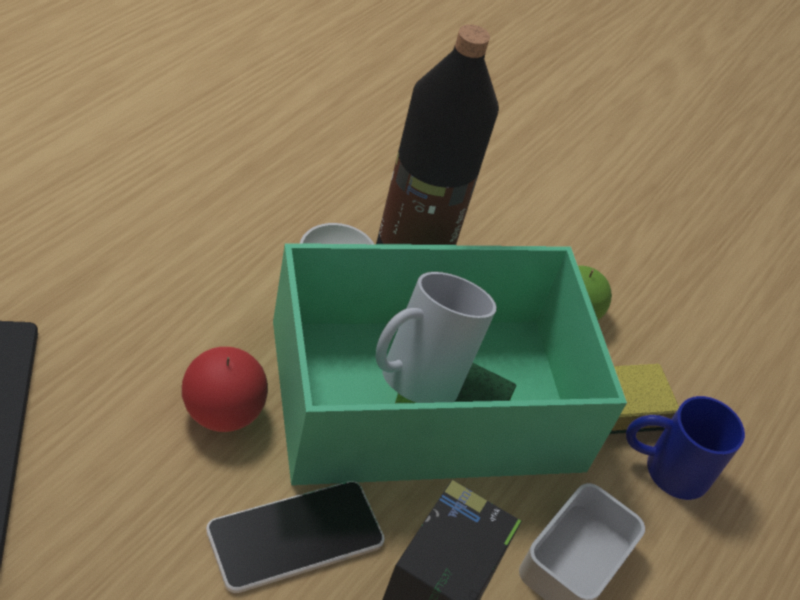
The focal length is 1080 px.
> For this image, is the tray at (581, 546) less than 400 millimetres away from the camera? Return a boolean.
False
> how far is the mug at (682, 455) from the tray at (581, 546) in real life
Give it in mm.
Roughly 133 millimetres.
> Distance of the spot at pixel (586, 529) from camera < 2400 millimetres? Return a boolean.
True
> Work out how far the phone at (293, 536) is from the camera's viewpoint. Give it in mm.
Roughly 972 millimetres.
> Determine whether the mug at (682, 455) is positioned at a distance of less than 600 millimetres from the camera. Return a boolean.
False
